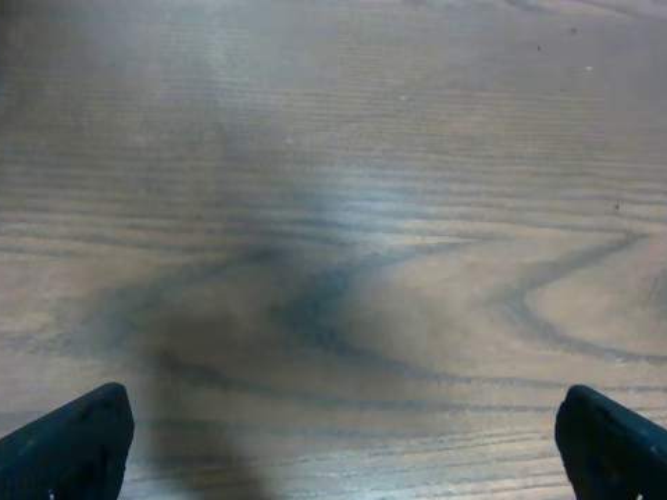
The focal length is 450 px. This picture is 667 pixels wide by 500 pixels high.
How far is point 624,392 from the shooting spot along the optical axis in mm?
230

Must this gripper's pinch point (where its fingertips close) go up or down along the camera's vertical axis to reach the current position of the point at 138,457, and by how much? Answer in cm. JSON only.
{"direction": "down", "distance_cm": 5.3}

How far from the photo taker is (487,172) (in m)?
0.266

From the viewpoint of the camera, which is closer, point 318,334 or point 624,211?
point 318,334

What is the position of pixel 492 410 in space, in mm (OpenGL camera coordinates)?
(77, -78, -216)

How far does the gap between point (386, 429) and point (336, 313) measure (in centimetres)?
5.9

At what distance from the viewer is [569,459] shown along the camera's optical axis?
0.300ft

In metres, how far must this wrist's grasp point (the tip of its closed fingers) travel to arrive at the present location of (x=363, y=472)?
0.122

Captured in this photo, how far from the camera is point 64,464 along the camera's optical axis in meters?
0.078

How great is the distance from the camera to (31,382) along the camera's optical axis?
191mm

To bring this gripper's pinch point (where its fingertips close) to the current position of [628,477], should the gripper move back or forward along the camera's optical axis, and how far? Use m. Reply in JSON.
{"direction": "back", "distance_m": 0.021}

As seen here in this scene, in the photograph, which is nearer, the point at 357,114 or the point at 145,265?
the point at 145,265

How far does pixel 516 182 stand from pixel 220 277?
7.03 inches

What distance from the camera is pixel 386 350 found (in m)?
0.219

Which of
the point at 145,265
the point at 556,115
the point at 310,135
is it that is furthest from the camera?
the point at 556,115

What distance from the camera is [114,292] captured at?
0.210m

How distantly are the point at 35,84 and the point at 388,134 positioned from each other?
195 mm

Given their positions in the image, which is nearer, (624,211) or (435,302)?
(435,302)

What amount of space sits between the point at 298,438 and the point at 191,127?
170 millimetres

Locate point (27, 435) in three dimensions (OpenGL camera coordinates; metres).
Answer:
(-0.049, -0.029, -0.071)

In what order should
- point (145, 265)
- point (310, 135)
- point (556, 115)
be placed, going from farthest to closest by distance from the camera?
point (556, 115) > point (310, 135) > point (145, 265)

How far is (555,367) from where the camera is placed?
0.229 m

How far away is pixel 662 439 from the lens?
6.9 centimetres

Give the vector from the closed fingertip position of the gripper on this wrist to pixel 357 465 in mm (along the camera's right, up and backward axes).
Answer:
(10, -62, -104)

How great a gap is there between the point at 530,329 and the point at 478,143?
0.114m

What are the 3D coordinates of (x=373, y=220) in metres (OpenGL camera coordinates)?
(0.021, 0.016, -0.243)
